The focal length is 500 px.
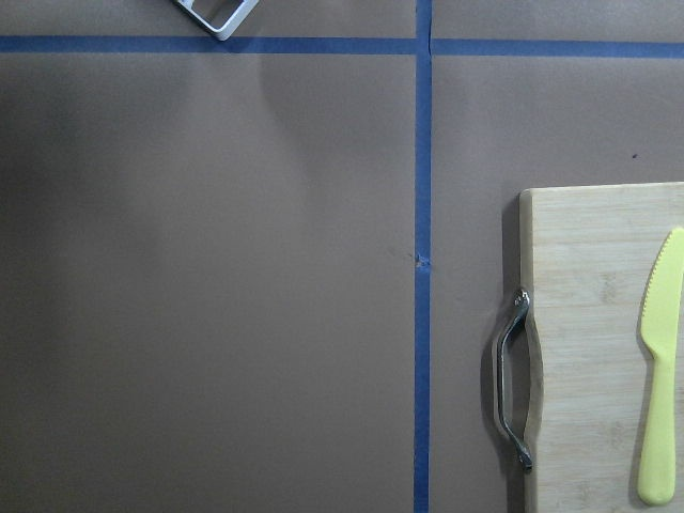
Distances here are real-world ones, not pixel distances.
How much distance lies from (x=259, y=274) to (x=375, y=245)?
0.245 feet

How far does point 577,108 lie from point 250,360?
0.850ft

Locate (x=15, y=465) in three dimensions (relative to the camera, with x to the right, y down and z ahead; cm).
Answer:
(-20.2, 12.7, 30.5)

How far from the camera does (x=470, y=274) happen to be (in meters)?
0.314

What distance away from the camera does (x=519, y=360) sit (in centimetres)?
31.7

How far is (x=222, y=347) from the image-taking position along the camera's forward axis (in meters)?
0.309

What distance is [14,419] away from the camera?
30.4cm

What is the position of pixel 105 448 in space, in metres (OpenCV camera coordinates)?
(-0.147, 0.117, 0.307)

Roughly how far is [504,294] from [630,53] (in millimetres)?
171

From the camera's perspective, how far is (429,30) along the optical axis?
1.007ft

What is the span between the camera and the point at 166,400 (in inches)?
12.14

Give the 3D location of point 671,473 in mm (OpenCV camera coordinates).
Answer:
(201, 131, 302)

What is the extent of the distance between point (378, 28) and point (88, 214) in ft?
0.692

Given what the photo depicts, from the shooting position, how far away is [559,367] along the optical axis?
30.3 centimetres

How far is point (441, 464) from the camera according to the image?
318 millimetres

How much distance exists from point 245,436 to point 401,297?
13.1 cm

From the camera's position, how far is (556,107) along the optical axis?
1.023 ft

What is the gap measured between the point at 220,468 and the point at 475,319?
7.31 inches
